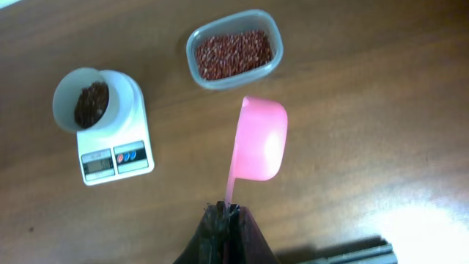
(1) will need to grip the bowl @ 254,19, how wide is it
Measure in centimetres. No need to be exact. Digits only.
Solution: 16
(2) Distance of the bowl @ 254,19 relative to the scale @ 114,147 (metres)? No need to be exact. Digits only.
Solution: 0.36
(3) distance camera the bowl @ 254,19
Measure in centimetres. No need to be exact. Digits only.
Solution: 42
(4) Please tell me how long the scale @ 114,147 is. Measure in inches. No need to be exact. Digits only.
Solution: 9
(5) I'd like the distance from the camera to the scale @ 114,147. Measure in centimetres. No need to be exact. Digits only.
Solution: 47
